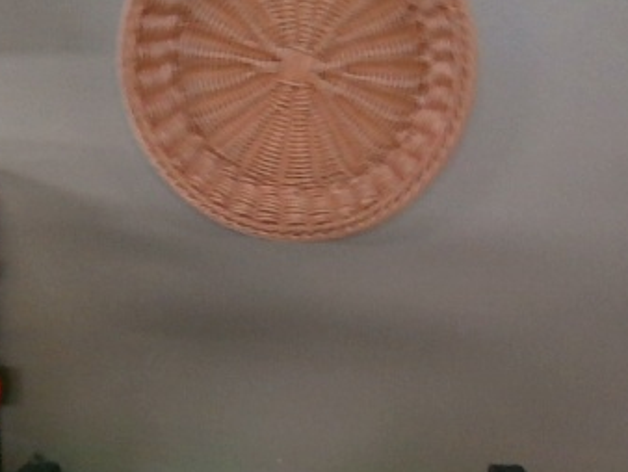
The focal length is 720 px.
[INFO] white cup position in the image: white cup not visible
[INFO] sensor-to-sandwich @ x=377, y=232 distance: not in this picture
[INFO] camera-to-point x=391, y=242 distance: 689 millimetres
